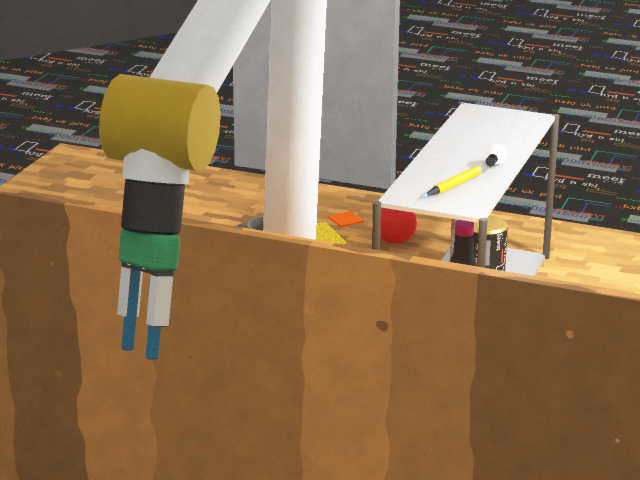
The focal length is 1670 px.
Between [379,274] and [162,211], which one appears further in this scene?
[379,274]

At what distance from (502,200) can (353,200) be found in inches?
67.24

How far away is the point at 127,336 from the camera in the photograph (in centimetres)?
206.4

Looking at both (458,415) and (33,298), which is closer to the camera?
(458,415)

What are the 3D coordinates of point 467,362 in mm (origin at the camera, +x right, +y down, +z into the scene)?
(197, 164, 2236)

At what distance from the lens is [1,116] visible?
18.206ft

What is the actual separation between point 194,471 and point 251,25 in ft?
2.323

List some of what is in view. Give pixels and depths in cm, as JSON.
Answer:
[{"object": "marker", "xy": [454, 181], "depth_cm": 265.7}]

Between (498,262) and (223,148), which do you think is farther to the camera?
(223,148)

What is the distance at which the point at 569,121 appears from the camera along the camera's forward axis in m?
5.534

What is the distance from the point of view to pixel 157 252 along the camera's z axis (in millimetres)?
1993

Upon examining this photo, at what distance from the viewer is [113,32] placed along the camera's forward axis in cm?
622.5

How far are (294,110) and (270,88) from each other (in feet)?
0.166

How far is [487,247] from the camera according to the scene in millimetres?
2914

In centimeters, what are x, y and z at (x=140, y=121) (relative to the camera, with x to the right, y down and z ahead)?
(-21.2, -14.0, 197.4)

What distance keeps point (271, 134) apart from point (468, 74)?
355.1 cm

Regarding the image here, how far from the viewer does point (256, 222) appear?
3.017m

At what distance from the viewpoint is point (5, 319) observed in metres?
2.494
